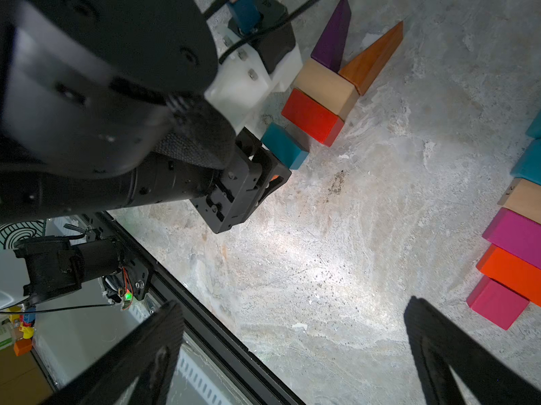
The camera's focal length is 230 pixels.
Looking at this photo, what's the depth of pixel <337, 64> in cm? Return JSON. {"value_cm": 23.3}
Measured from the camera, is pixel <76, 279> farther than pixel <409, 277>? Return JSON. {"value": true}
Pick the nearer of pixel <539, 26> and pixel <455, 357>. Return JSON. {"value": "pixel <455, 357>"}
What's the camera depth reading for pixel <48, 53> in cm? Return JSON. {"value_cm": 6.9}
